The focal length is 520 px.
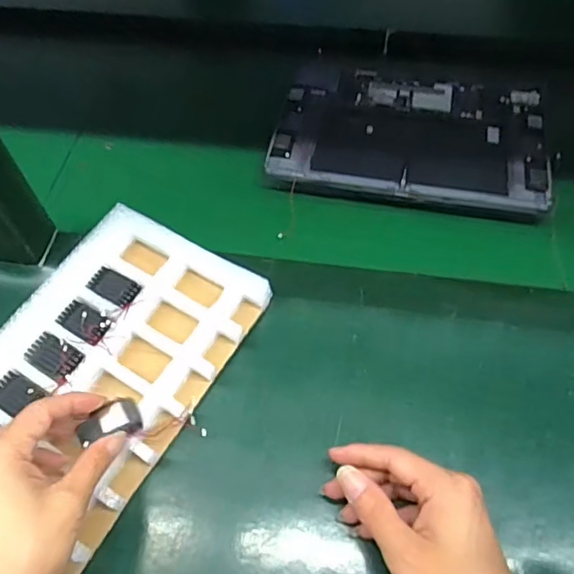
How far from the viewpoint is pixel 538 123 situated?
50.3 cm

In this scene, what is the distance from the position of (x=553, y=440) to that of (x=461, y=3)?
2.462 ft

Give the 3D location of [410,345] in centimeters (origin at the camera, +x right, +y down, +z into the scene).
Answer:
(9.5, 4.6, 40.7)

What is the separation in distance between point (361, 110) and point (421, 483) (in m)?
0.368

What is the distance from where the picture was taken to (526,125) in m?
0.505

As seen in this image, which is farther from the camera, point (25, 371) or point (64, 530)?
point (25, 371)

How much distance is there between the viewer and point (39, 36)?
2.112 feet

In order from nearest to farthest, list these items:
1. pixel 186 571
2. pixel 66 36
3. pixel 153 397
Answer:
pixel 186 571, pixel 153 397, pixel 66 36

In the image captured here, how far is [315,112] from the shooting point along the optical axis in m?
0.524

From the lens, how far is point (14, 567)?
0.845ft

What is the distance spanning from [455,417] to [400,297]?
10.3cm

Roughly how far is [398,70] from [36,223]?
0.395 m

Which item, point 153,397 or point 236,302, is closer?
point 153,397

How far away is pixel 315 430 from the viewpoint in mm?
377

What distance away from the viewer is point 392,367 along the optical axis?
15.69 inches

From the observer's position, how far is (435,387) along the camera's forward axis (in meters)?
0.391

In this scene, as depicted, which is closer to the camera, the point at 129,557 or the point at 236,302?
the point at 129,557

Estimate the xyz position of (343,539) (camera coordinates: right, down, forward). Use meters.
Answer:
(0.036, 0.163, 0.338)

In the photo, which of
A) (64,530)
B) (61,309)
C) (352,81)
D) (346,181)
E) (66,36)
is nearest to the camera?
(64,530)

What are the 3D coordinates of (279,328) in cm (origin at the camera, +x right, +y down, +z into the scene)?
(-0.6, 3.3, 41.6)

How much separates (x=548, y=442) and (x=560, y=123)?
697 mm

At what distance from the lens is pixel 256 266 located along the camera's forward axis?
0.447 metres

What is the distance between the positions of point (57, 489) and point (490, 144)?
45.1 centimetres
